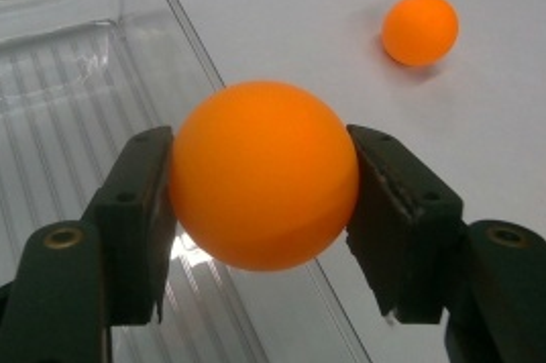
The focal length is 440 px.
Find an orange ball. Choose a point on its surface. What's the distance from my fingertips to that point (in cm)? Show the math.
Where the fingertips would meet: pixel (253, 164), depth ≈ 11.4 cm
Orange ball: pixel (420, 21), depth ≈ 23.6 cm
Forward = object depth − fingertip depth = 23.6 − 11.4 = 12.2 cm
Right of the fingertips ≈ 10.0 cm
Down from the fingertips ≈ -6.8 cm
Distance = √(forward² + right² + down²) = √(12.2² + 10.0² + (-6.8)²) = 17.2 cm
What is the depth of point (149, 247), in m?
0.076
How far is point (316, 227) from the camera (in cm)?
8.0
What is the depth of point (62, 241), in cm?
6.9
